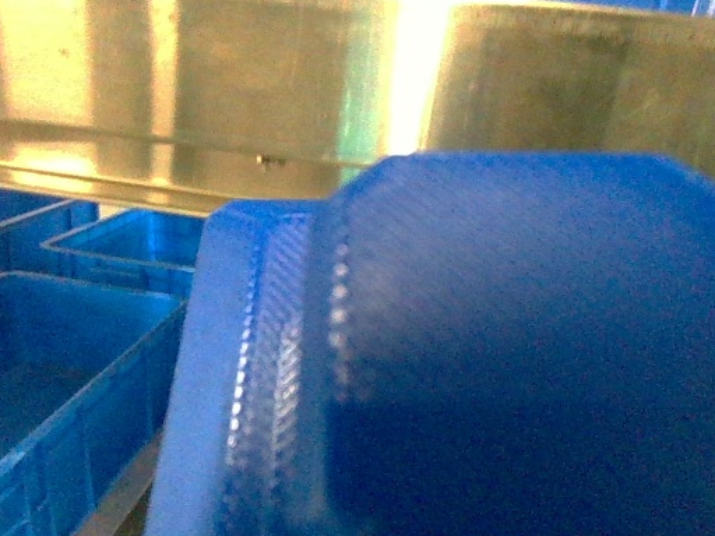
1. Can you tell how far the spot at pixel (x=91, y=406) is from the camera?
0.610m
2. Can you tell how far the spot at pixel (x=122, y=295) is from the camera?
0.856m
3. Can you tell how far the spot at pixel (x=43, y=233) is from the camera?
1.149m
